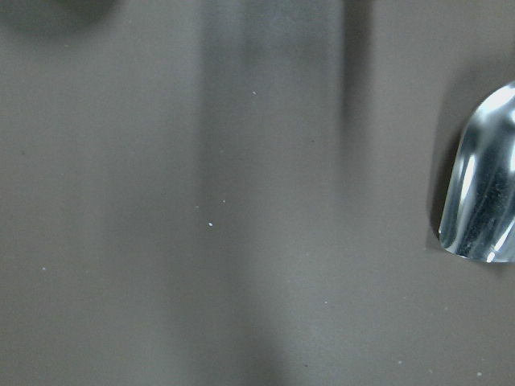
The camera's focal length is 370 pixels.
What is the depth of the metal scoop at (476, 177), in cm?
29.5
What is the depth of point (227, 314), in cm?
32.2
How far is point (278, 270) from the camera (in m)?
0.319
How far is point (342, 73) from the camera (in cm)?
31.3
